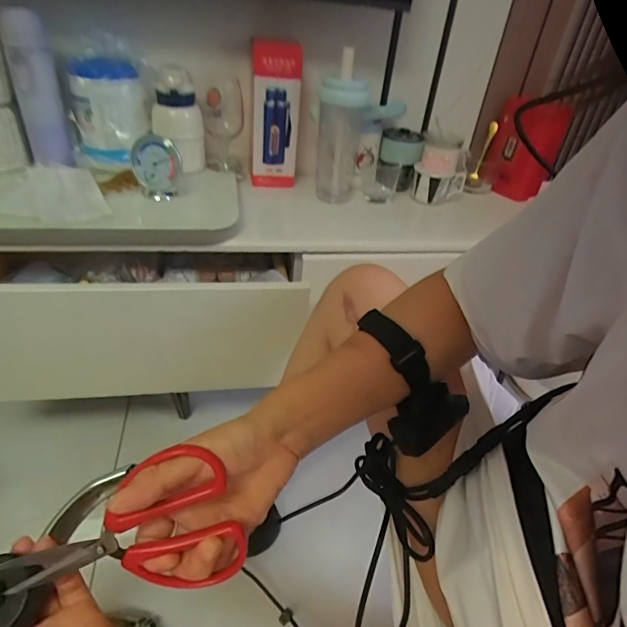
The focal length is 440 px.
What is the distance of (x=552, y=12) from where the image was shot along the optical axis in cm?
89.1

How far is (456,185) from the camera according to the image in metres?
0.886

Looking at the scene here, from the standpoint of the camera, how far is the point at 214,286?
2.021ft

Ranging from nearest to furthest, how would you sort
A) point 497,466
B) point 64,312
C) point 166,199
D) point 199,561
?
1. point 199,561
2. point 497,466
3. point 64,312
4. point 166,199

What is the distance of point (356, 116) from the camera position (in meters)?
0.778

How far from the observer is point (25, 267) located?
710 mm

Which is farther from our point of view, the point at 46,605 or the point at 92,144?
the point at 92,144

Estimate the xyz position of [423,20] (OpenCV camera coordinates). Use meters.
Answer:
(0.215, -0.573, 0.861)

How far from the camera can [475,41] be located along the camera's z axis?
89.5 centimetres

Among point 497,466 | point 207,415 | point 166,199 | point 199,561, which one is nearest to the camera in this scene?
point 199,561

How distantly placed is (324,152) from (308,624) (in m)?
0.776

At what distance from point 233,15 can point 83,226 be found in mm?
427

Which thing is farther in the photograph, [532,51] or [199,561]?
[532,51]

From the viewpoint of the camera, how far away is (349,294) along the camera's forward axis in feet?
1.767

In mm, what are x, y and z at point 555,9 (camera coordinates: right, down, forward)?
(489, -613, 890)

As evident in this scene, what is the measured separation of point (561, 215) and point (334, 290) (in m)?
0.321

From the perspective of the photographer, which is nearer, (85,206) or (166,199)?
(85,206)

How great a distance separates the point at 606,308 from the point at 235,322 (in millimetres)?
512

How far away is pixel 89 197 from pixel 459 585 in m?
0.660

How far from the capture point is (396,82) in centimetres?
89.7

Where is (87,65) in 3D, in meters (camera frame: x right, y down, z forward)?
(-0.332, -0.365, 0.650)

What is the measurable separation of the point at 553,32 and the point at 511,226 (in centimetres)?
84.4

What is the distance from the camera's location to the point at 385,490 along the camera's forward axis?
1.305 ft
